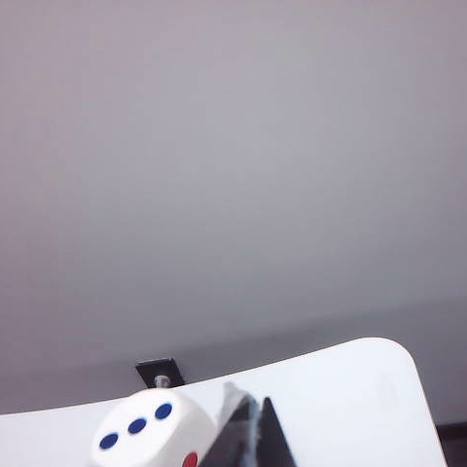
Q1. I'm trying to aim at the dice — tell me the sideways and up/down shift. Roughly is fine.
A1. Left: 4 inches, down: 10 inches.

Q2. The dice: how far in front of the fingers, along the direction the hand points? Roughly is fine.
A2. Roughly 6 inches.

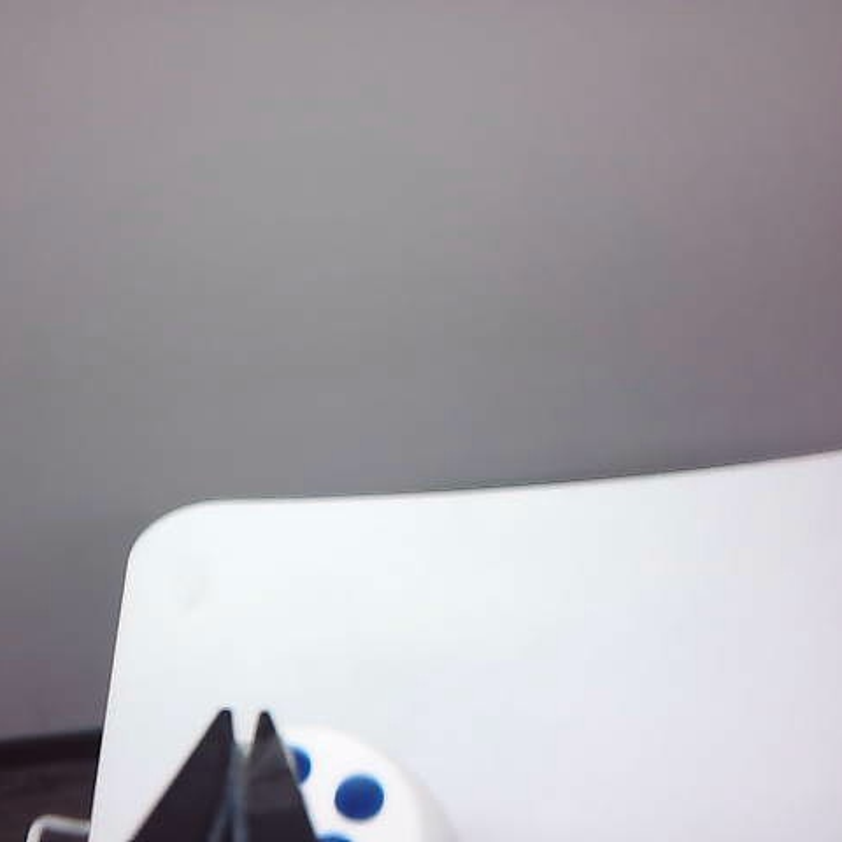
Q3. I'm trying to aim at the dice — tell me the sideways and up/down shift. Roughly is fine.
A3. Right: 1 inch, down: 5 inches.

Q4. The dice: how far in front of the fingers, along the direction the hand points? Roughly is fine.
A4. Roughly 4 inches.

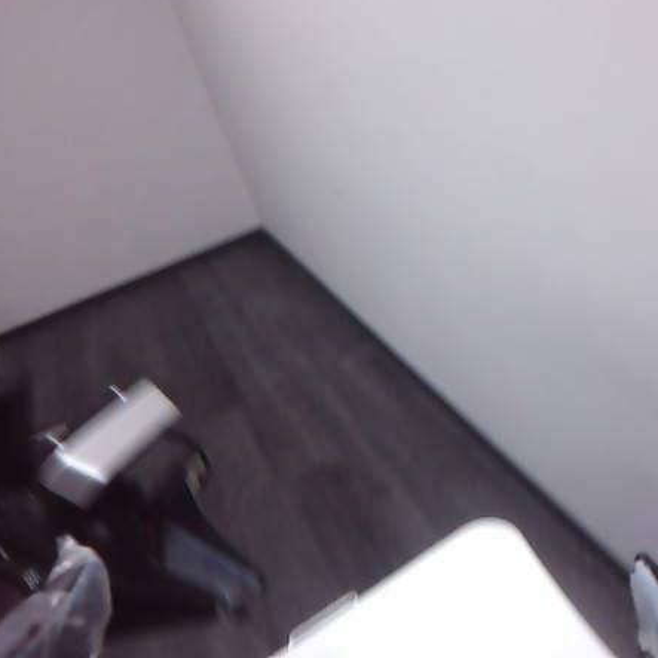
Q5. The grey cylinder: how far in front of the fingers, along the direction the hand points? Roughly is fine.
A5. Roughly 7 inches.

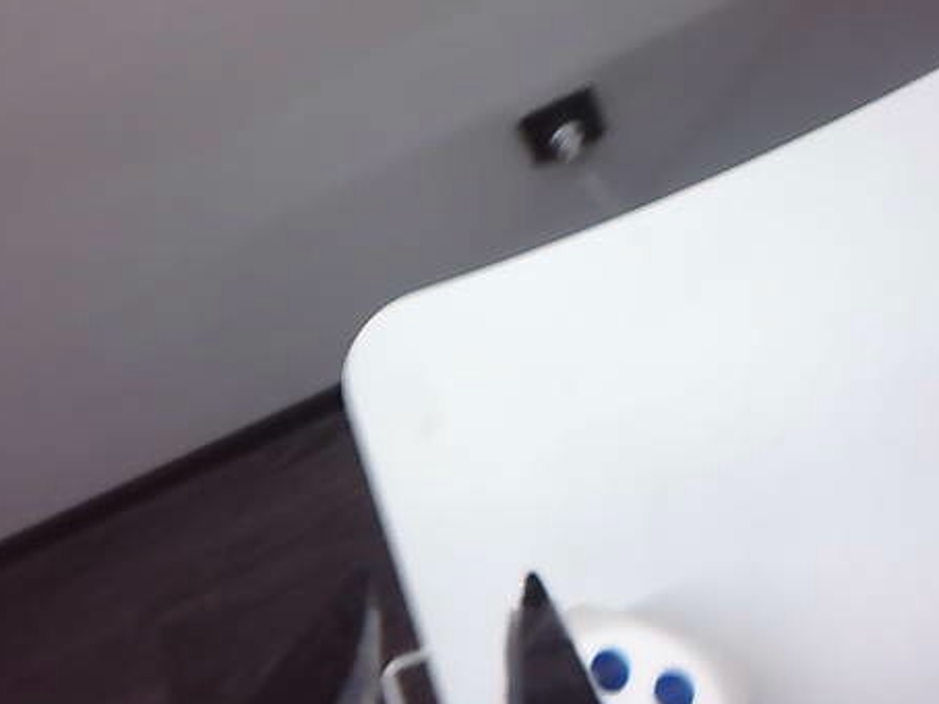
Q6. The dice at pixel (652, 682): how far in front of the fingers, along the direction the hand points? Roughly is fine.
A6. Roughly 7 inches.

